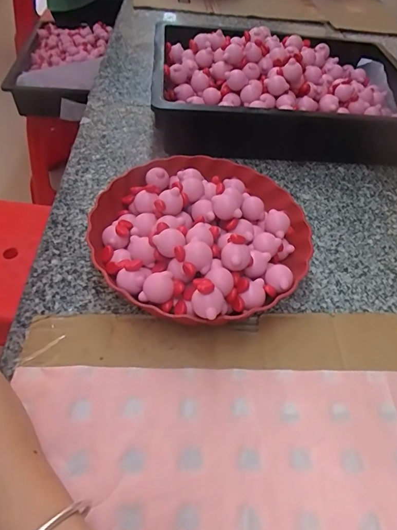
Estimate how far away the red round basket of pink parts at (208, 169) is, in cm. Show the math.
Edge pixels: (85, 238), (312, 237)
Real size ≈ 25.8 cm
Size in the image = √((312 − 85)² + (238 − 237)²) = 227 px
Focal length ≈ 390 px
Depth = focal length × real size ÷ size in the image = 390 × 25.8 ÷ 227 = 44.3 cm
